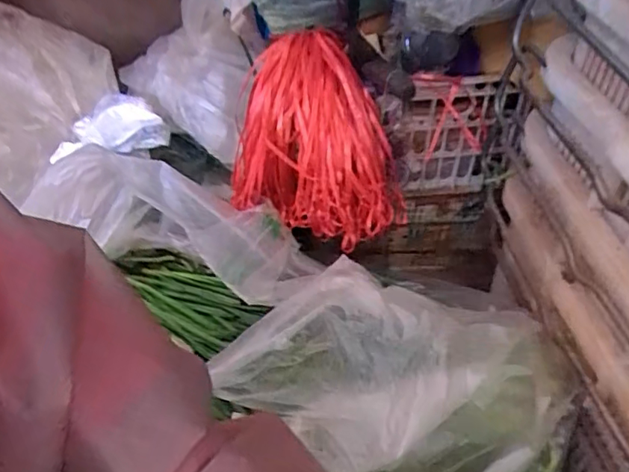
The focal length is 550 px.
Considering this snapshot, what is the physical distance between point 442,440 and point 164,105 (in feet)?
1.999

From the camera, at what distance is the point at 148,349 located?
0.835 feet

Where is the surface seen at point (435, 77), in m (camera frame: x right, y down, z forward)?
(0.134, -0.177, 0.609)

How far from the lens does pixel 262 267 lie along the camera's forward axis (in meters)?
0.583

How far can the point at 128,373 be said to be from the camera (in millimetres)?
241

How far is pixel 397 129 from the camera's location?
638 mm

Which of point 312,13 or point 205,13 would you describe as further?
point 205,13

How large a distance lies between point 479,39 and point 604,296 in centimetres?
31.7

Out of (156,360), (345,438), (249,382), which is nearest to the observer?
(156,360)

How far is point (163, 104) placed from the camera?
812mm

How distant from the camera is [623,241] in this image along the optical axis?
1.523 feet

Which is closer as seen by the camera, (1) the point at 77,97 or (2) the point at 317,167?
(2) the point at 317,167

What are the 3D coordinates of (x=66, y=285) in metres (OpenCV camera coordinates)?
(-0.103, 0.021, 0.228)

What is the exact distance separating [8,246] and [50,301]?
0.027 m

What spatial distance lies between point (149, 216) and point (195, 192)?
0.116 metres

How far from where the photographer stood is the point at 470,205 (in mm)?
779

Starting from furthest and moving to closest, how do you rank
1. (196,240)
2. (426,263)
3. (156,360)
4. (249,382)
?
(426,263)
(196,240)
(249,382)
(156,360)

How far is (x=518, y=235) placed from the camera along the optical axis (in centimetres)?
61.6

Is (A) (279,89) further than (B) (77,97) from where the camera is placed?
No

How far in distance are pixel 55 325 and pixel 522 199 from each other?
0.531 meters

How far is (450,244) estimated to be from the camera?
2.700ft

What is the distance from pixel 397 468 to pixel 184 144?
0.585 meters

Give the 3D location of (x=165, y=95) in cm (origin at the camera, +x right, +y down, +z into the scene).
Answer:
(-21.9, -20.7, 80.3)
